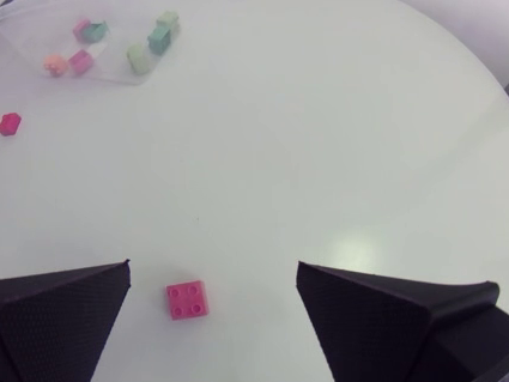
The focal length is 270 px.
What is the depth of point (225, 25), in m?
0.37
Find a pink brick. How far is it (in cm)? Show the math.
Location: (188, 307)
Edges: (169, 303), (205, 297)
Apparent size = √((205 − 169)² + (303 − 297)²) = 36 px
Real size ≈ 3.1 cm
Depth = focal length × real size ÷ apparent size = 270 × 3.1 ÷ 36 = 23.2 cm
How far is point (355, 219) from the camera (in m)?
0.25
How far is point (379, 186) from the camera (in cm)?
26.1
